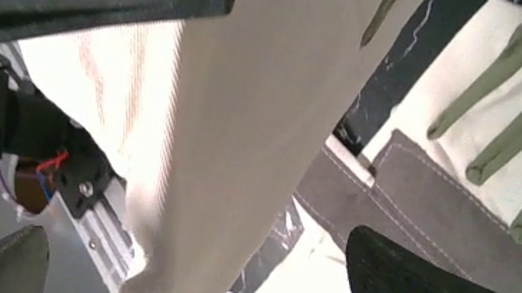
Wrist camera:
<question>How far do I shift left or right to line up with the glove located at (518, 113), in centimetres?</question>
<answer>16.5 cm right</answer>
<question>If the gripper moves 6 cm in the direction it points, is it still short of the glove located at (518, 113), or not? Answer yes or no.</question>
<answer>yes</answer>
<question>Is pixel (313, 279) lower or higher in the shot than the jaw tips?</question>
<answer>lower</answer>
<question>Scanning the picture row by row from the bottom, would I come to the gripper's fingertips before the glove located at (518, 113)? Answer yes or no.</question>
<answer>yes</answer>
